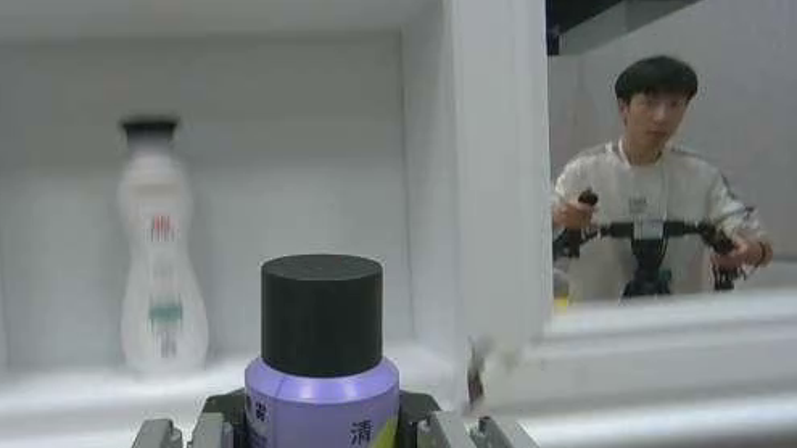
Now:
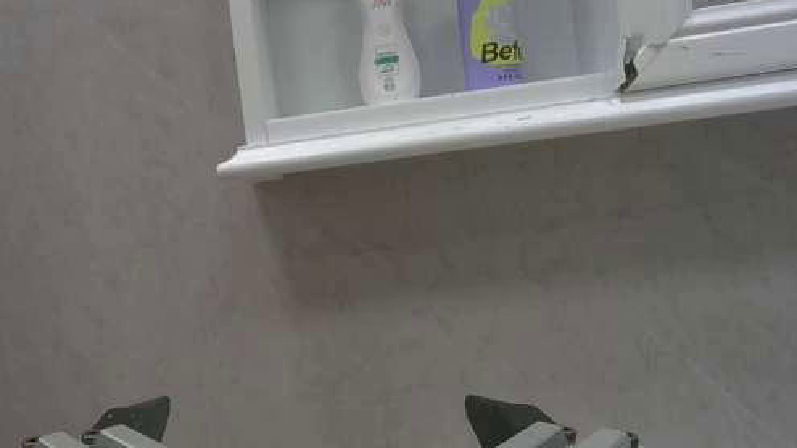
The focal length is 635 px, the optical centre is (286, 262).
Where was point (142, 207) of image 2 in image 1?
out of view
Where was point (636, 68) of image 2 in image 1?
[483, 385]
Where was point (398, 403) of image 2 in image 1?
out of view
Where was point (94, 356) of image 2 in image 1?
out of view
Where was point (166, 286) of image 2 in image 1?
out of view
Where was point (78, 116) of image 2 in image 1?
out of view
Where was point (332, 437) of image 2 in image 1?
out of view
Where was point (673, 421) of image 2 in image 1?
out of view
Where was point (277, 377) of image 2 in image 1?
out of view
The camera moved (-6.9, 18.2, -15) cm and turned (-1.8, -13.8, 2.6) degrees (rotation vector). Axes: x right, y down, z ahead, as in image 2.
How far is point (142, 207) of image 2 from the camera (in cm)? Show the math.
Match in image 1: out of view, so can't triangulate
Depth ≈ 61.9 cm
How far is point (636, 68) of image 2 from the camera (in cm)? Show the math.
Match in image 1: (483, 385)
Lens distortion: small
Corrected for the turn = (483, 385) rotated by (1.8, 13.8, -2.6) degrees = (672, 364)
Disparity in y = 364 - 68 = 296 px
Pixels from centre = 364 - 262 = 102 px
Depth = (focal length * move down - pixels from centre * move ahead) / disparity = (635 * 18.2 - 102 * (-15)) / 296 = (11557 - (-1530)) / 296 = 13087 / 296 = 44.2 cm
